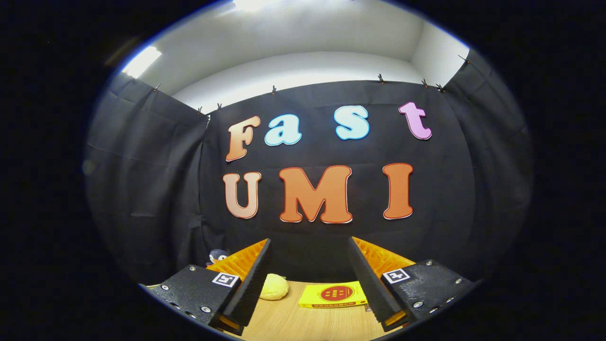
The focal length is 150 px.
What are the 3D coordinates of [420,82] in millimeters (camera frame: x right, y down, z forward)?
(866, -837, 730)

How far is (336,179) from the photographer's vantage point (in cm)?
70.4

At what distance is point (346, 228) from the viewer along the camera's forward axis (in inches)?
25.89

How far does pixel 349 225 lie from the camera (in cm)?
65.6

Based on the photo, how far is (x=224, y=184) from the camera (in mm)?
908

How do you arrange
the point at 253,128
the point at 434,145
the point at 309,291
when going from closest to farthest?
1. the point at 309,291
2. the point at 434,145
3. the point at 253,128

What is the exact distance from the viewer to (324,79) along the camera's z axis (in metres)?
0.922

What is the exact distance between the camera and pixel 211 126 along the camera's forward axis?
104.8cm

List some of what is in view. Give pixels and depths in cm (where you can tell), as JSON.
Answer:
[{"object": "black cloth wall", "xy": [142, 189]}, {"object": "flat yellow packet", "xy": [333, 294]}, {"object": "small dark-and-white toy", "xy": [217, 256], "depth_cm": 52.3}]

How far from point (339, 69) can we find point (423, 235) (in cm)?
136.4

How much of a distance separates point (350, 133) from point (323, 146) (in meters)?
0.152

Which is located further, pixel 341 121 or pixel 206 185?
pixel 206 185

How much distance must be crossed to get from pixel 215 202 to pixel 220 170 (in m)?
0.257

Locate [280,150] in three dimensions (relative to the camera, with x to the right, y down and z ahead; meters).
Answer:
(-0.152, -0.160, 0.816)

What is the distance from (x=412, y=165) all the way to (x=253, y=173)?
827mm

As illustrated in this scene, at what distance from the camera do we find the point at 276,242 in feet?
2.438

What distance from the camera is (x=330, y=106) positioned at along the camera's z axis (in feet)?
2.531

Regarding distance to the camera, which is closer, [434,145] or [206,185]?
[434,145]
